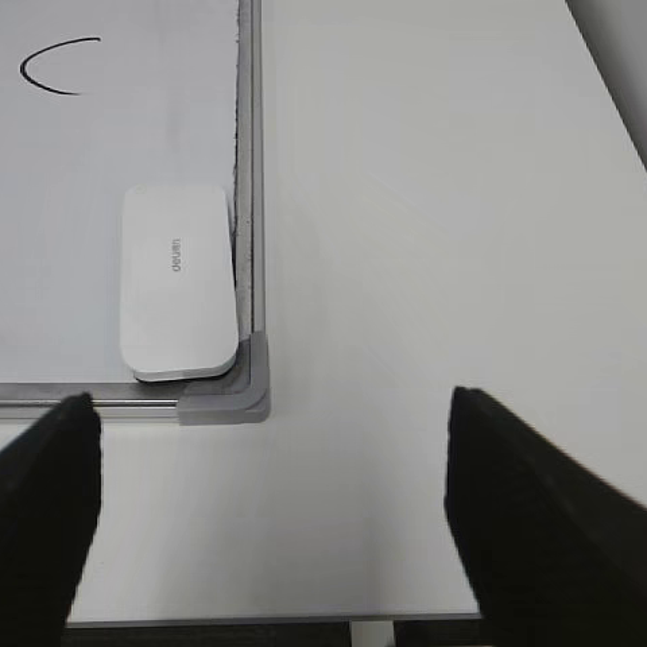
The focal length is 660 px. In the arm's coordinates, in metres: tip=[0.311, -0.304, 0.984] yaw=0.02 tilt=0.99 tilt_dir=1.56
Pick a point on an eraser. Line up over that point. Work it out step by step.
Eraser: at (177, 281)
Spot straight below the gripper: (244, 605)
Offset right in the picture ≈ -0.040 m
Offset up in the picture ≈ 0.168 m
Picture right, in the arm's axes = (cos(yaw), sin(yaw)) = (cos(0.02), sin(0.02)) = (1.000, 0.020)
Picture up, in the arm's axes = (-sin(yaw), cos(yaw)) = (-0.020, 1.000)
Move = offset right · picture right + offset up · picture up = -0.040 · (1.000, 0.020) + 0.168 · (-0.020, 1.000) = (-0.043, 0.167) m
Target = tip + move = (0.311, -0.304) + (-0.043, 0.167) = (0.268, -0.137) m
Distance to move = √((-0.043)² + 0.167²) = 0.172 m
Already lined up (within 0.02 m)? 0.172 ≥ 0.02, so no
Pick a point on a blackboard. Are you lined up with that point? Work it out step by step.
Blackboard: at (250, 134)
Spot straight below the gripper: (244, 605)
Offset right in the picture ≈ 0.002 m
Offset up in the picture ≈ 0.300 m
Picture right, in the arm's axes = (cos(yaw), sin(yaw)) = (cos(0.02), sin(0.02)) = (1.000, 0.020)
Picture up, in the arm's axes = (-sin(yaw), cos(yaw)) = (-0.020, 1.000)
Move = offset right · picture right + offset up · picture up = 0.002 · (1.000, 0.020) + 0.300 · (-0.020, 1.000) = (-0.004, 0.300) m
Target = tip + move = (0.311, -0.304) + (-0.004, 0.300) = (0.307, -0.004) m
Distance to move = √((-0.004)² + 0.300²) = 0.300 m
Lined up (within 0.02 m)? 0.300 ≥ 0.02, so no
